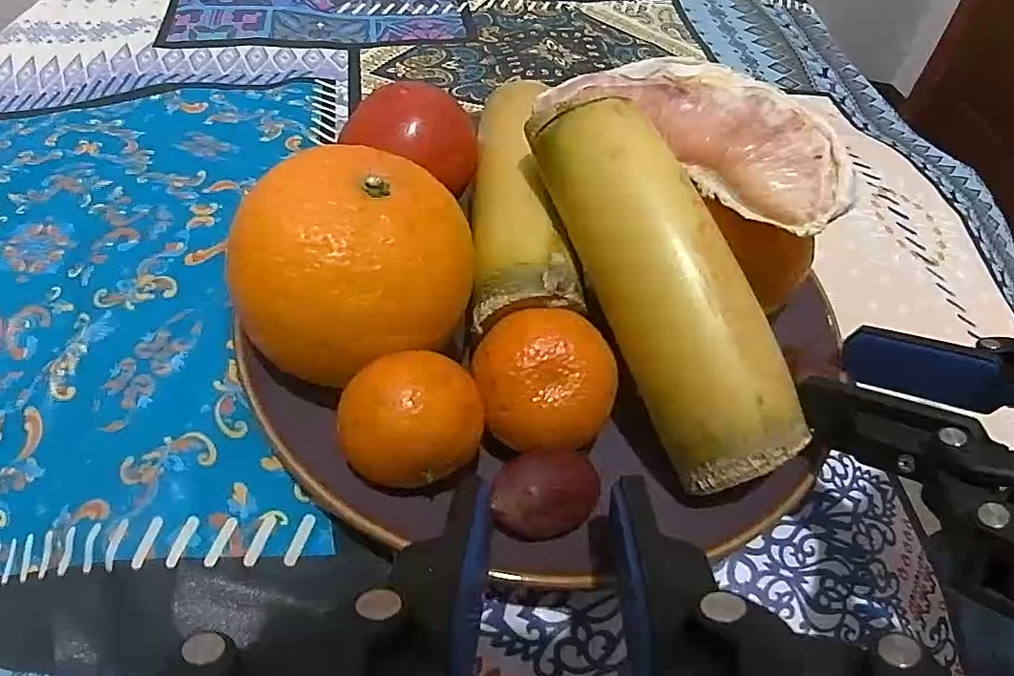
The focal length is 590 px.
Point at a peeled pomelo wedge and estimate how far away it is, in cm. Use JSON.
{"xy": [745, 147], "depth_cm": 15.8}
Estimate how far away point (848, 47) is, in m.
1.626
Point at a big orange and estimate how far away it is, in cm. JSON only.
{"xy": [350, 262], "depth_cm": 12.4}
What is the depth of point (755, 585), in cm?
14.9
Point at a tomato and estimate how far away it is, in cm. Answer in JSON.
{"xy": [415, 133], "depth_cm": 17.3}
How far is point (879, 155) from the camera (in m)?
0.314
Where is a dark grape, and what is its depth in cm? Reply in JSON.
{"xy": [546, 493], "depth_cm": 13.2}
